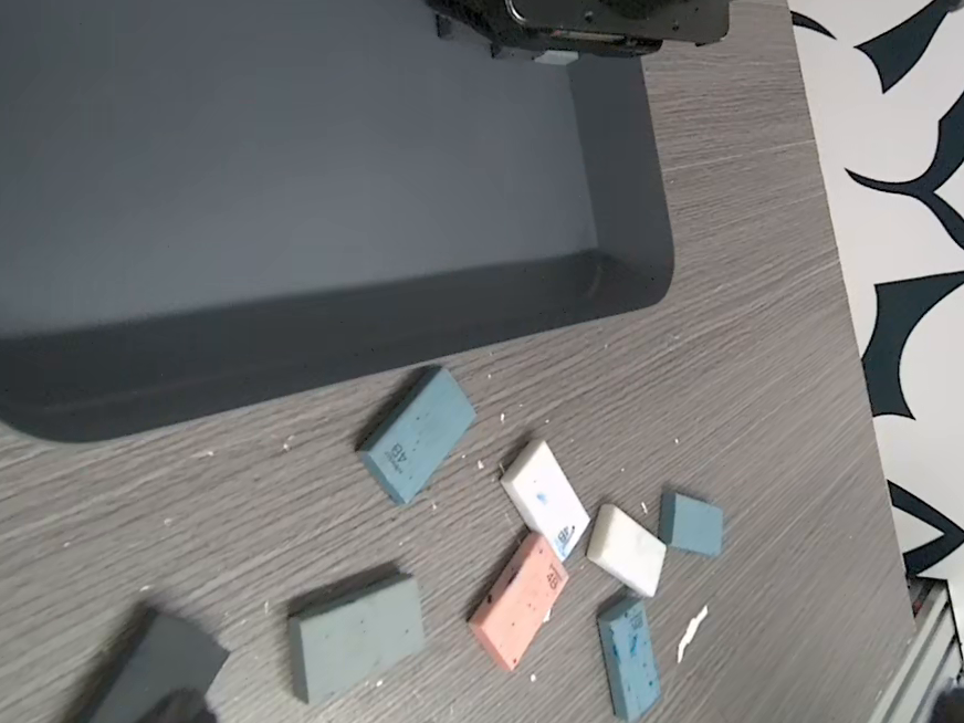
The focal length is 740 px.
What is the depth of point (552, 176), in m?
0.356
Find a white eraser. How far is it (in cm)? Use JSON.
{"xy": [535, 483], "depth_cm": 31.6}
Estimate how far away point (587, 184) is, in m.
0.370
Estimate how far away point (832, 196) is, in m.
0.657
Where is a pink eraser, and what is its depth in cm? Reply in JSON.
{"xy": [521, 598], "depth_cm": 30.3}
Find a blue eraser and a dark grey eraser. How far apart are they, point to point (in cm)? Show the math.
Blue eraser: pixel (402, 450), depth: about 26.8 cm
Dark grey eraser: pixel (352, 635), depth: about 24.6 cm
Difference in the image plane: about 5.5 cm
Depth difference = 26.8 - 24.6 = 2.2 cm
Straight-line distance = sqrt(difference in the image plane^2 + depth difference^2) = sqrt(5.5^2 + 2.2^2) = 5.9 cm
